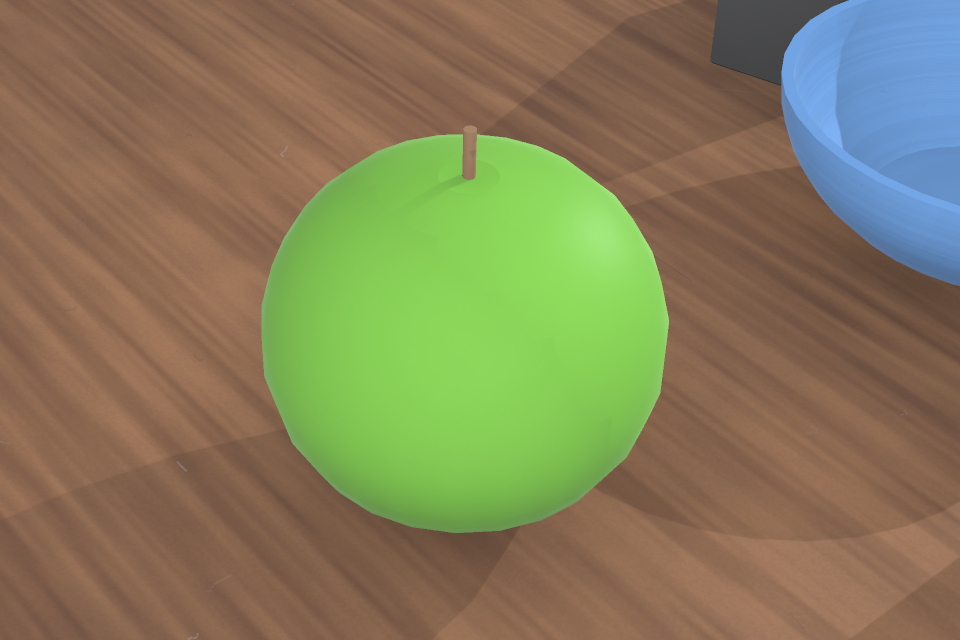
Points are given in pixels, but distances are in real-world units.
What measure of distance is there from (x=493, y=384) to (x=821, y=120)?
0.584 feet

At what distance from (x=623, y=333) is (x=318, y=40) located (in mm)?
224

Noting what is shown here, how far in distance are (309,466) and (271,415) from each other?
19mm

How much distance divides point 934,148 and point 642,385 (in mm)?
178

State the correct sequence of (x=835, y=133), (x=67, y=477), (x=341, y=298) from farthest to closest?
(x=835, y=133)
(x=67, y=477)
(x=341, y=298)

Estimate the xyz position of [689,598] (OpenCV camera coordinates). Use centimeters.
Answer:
(4.1, 5.5, 33.0)

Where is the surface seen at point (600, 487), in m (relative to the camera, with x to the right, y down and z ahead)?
(0.025, 0.035, 0.354)

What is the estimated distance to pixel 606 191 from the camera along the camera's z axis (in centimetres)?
32.8

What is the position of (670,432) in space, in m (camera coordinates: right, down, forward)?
(0.042, 0.025, 0.368)

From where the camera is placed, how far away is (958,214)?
0.37 meters

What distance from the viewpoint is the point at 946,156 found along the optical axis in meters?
0.45

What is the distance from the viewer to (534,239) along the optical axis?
30.2cm

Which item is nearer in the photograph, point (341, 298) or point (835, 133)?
point (341, 298)

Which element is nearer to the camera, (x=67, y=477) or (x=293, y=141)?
(x=67, y=477)

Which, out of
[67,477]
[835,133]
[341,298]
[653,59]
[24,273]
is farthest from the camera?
[653,59]

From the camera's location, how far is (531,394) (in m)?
0.30

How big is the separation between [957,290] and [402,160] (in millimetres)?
163

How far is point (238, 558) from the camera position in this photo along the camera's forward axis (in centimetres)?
33.5

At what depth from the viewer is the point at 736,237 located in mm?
427

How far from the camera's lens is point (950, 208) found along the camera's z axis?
36.9cm

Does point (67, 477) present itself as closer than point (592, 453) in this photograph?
No

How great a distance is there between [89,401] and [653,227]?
0.15 m

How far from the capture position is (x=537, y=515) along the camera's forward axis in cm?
32.1
